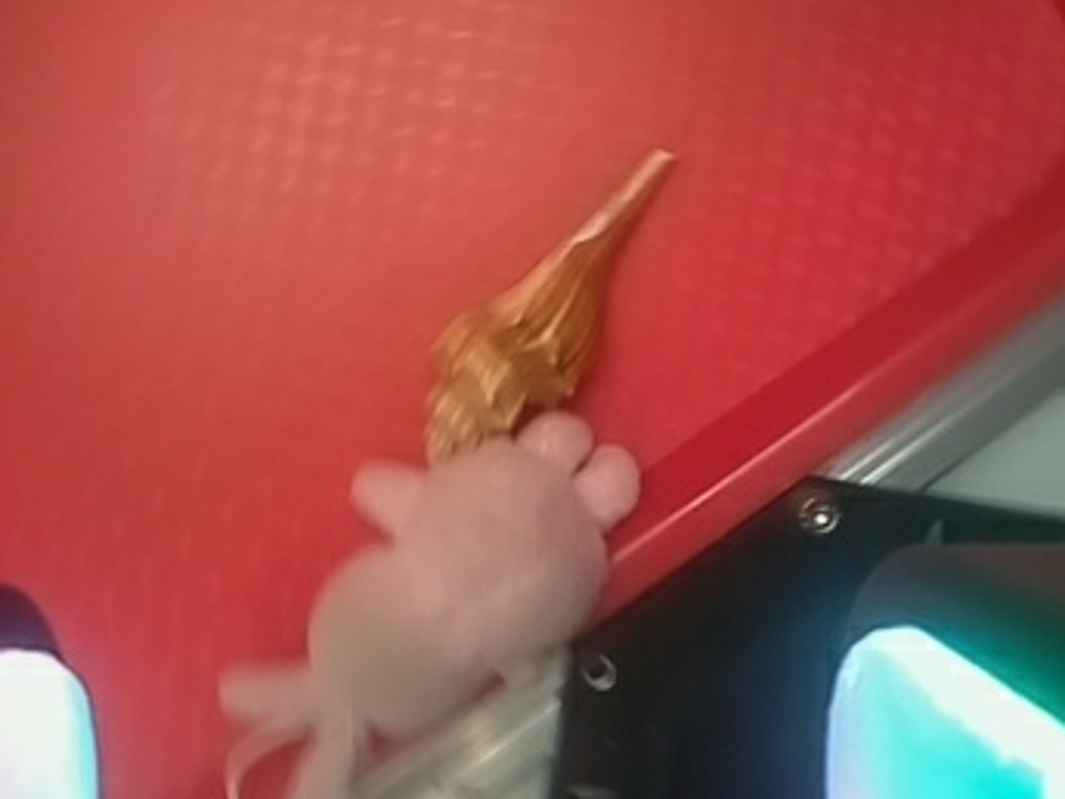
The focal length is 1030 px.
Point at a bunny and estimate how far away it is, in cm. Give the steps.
Pixel: (490, 571)
Endpoints: (234, 716), (624, 452)
Apparent size = √((624 − 234)² + (716 − 452)²) = 471 px
True size ≈ 10.4 cm
Distance = focal length × true size ÷ apparent size = 1030 × 10.4 ÷ 471 = 22.7 cm
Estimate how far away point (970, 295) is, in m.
0.226
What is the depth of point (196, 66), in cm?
24.6
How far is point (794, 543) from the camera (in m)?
0.224
